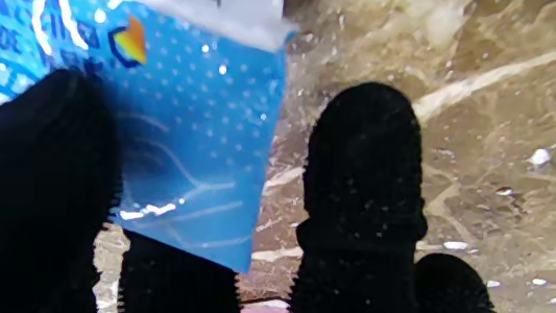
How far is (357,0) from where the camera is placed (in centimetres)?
11.0

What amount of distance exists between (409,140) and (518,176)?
0.056m

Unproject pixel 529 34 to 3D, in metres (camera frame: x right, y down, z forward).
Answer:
(0.043, -0.021, 0.113)

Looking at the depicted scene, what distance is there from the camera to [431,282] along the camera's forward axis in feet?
0.412

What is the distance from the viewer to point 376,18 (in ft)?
0.369

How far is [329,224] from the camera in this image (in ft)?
0.326

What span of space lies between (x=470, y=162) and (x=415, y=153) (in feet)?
0.149

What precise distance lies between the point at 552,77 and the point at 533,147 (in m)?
0.021

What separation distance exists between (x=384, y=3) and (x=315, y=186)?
3.5 cm

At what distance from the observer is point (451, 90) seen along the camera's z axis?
126mm

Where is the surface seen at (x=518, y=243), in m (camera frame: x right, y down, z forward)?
(0.065, 0.025, 0.170)

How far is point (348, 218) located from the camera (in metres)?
0.098

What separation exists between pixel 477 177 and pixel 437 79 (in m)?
0.036

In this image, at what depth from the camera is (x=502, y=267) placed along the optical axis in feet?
0.597

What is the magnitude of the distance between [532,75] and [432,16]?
25mm

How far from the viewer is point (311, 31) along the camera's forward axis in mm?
116

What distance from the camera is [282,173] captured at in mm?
155

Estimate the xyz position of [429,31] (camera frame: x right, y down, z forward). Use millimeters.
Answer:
(27, -22, 114)
